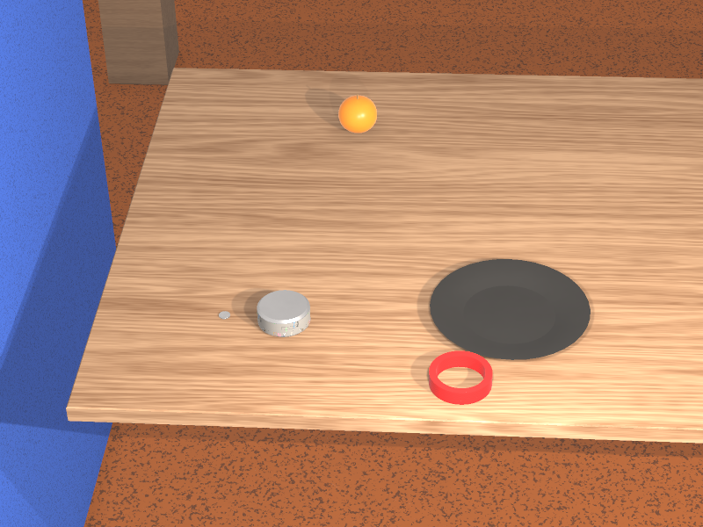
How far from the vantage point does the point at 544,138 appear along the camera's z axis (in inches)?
112.84

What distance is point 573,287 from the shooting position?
2477mm

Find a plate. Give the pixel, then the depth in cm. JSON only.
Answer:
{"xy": [510, 309], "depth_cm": 245.4}

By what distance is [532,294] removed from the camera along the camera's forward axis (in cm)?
248.4

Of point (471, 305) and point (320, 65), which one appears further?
point (320, 65)

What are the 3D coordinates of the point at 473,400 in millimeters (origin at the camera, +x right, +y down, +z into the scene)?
(183, 207, 2281)

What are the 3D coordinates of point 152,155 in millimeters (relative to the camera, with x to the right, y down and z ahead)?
(-373, -202, 2838)

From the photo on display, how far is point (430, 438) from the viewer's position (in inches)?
132.54

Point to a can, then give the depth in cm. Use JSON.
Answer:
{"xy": [283, 313], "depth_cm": 240.6}

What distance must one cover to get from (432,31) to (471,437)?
6.121ft

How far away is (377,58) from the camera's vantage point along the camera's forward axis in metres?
4.72

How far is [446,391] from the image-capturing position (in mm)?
2273

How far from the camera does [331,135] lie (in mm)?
2884

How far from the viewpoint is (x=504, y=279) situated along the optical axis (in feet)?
8.24

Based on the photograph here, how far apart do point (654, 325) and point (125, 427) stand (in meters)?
1.43

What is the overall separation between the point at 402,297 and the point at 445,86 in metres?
0.68

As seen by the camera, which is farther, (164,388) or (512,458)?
(512,458)

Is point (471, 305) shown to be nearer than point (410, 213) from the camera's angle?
Yes

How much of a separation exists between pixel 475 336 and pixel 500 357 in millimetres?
73
